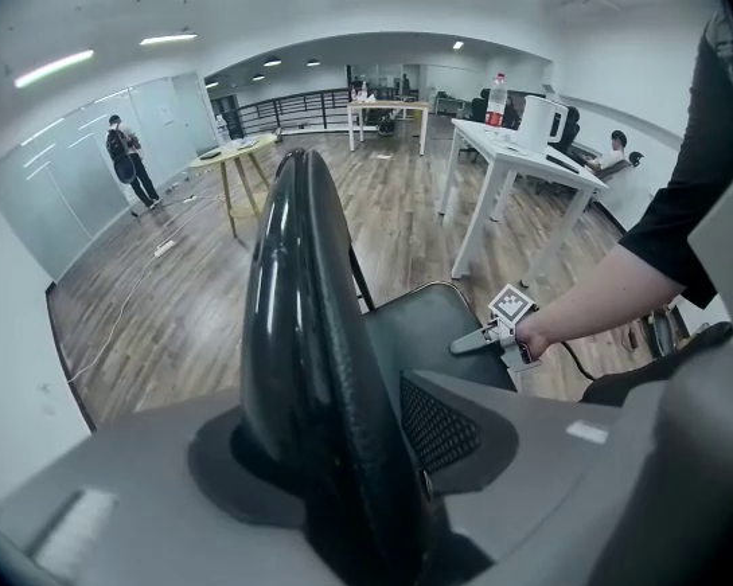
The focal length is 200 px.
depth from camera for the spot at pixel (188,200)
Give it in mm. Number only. 2010
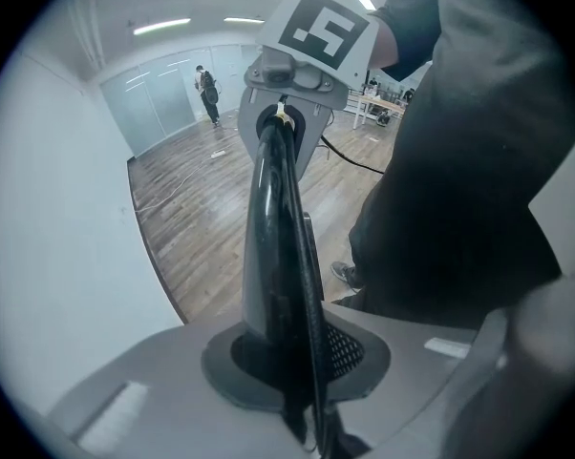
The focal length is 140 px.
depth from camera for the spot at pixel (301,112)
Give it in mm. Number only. 130
